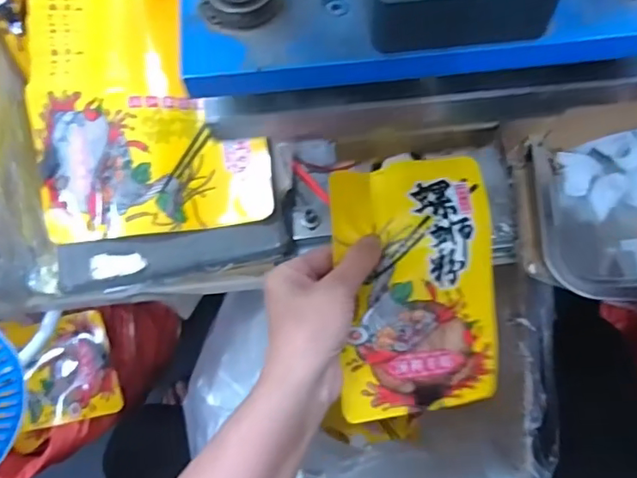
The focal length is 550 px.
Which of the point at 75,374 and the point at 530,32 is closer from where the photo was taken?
the point at 530,32

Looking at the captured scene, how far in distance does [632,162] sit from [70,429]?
2.031 ft

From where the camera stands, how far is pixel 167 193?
1.360 feet

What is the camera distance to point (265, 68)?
228mm

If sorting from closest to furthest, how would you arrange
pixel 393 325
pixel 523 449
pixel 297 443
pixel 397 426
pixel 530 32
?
pixel 530 32 < pixel 297 443 < pixel 393 325 < pixel 523 449 < pixel 397 426

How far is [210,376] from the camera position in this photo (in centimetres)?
53.6

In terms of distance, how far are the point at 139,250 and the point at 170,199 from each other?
0.04m

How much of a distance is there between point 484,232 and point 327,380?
152 millimetres

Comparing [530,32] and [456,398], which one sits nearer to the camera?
[530,32]

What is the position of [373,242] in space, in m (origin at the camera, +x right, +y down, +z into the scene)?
(0.038, 0.003, 0.381)

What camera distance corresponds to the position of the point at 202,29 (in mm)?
236

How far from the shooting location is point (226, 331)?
0.56 m

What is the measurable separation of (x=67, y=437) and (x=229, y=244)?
13.97 inches

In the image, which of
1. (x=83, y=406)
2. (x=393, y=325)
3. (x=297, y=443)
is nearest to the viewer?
(x=297, y=443)

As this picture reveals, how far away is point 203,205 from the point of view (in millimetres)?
421

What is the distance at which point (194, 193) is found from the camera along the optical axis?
422mm

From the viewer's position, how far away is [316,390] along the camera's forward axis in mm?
322

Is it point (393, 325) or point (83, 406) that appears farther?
point (83, 406)

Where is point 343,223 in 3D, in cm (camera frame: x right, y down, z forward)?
(1.8, -1.1, 38.6)

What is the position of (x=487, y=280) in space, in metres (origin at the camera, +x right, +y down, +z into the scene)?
(0.120, 0.029, 0.385)

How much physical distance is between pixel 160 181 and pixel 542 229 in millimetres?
294

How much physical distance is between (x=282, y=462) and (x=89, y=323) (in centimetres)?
39.3

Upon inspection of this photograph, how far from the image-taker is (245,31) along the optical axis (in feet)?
0.77
